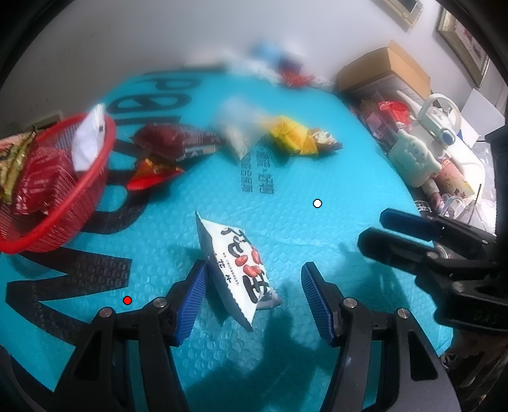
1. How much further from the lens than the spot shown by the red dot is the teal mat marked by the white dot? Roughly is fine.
9 centimetres
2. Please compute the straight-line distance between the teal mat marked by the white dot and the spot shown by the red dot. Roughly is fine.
20 centimetres
